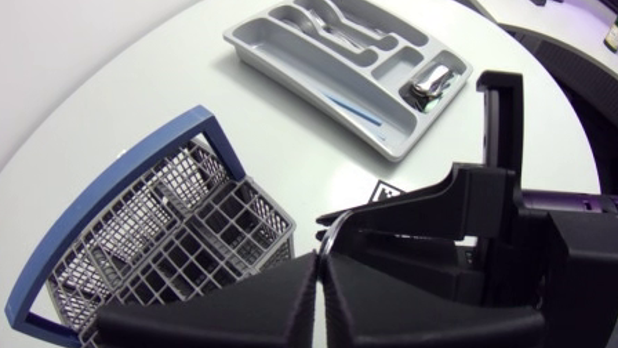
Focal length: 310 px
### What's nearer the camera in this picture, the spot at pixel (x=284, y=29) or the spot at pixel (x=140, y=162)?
the spot at pixel (x=140, y=162)

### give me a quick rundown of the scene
A white rounded table holds a grey cutlery tray with some utensils in it and a grey grid basket with a blue handle. Black gripper parts reach in from the bottom and right of the view.

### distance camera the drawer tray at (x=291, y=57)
0.525 m

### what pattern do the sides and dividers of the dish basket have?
An open grid

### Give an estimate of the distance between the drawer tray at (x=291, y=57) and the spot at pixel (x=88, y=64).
0.443 m

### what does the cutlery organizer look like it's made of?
Grey plastic

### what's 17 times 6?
17 times 6 is 102.

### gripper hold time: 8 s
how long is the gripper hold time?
The gripper hold time is 8 s.

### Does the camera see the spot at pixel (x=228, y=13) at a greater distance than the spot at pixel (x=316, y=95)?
yep

